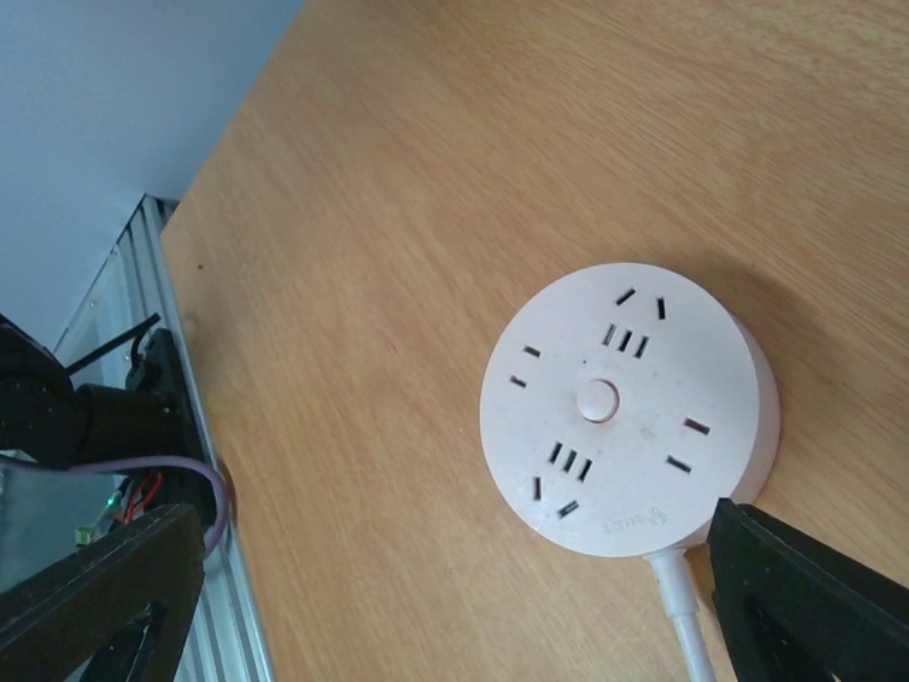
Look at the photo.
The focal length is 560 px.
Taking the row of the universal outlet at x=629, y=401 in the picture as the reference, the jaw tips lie below it.
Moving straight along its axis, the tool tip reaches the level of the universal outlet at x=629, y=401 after 85 millimetres.
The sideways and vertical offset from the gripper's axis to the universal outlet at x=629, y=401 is 57 millimetres to the right and 27 millimetres down.
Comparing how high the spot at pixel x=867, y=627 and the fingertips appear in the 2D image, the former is lower.
